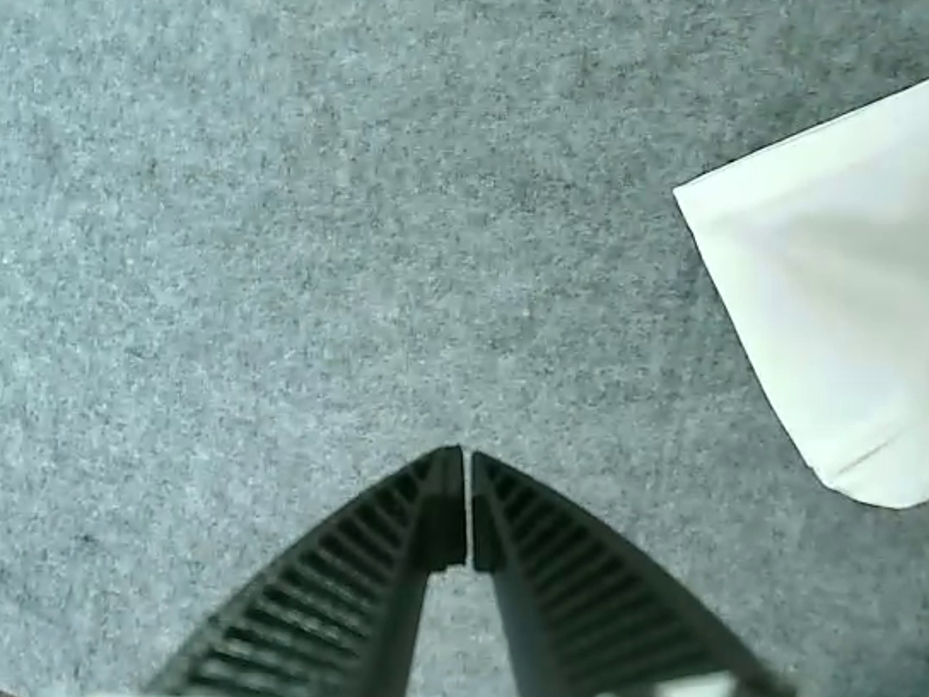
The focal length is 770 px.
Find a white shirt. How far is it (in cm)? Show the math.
Pixel: (885, 306)
Endpoints: (863, 109), (885, 506)
Size in pixels = √((885 - 863)² + (506 - 109)²) = 398 px
True size ≈ 13.0 cm
Depth = focal length · true size / size in pixels = 770 · 13.0 / 398 = 25.2 cm
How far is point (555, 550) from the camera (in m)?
0.106
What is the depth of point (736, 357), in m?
0.266
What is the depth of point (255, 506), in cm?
30.5
